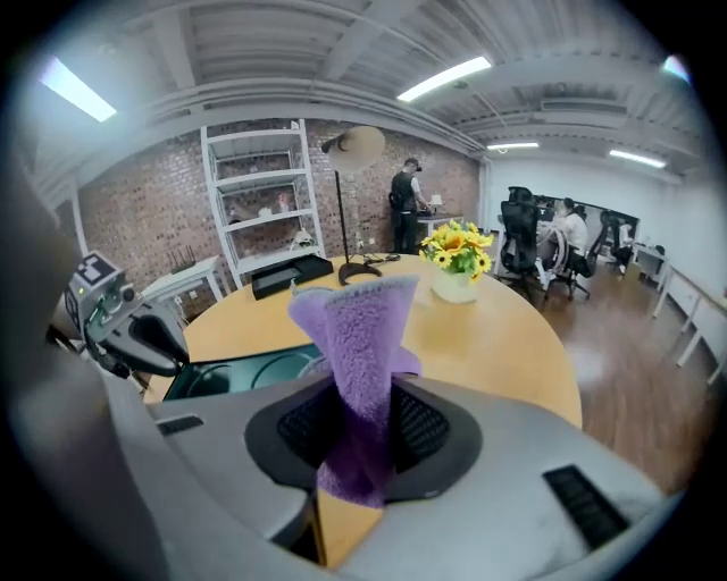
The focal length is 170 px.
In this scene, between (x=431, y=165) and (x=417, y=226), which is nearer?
(x=417, y=226)

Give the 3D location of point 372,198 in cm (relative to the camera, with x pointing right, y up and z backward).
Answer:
(12.8, 149.2, -273.5)

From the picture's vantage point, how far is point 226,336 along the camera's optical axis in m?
0.355

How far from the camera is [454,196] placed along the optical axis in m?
3.885

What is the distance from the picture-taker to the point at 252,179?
1.302 meters

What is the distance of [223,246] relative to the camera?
128.9cm

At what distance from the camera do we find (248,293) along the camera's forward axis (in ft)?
1.895

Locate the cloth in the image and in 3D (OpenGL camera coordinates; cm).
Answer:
(357, 330), at (-0.3, -2.1, -7.8)

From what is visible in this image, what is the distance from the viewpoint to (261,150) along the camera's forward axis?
61.58 inches

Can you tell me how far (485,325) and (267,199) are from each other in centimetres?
251.4

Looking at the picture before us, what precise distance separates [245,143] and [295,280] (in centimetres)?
186.0

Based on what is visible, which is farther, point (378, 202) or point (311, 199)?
point (378, 202)

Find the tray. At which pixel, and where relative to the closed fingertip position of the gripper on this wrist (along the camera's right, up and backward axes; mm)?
[245, 371], offset (-143, -57, -71)

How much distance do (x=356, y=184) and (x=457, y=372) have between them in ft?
9.538

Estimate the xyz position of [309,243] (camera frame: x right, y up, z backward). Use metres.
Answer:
(-0.630, 0.478, -1.876)

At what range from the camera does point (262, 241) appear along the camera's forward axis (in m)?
2.065

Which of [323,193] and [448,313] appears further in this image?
[323,193]

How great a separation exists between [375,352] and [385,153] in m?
3.485

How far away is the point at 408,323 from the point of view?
1.129 feet
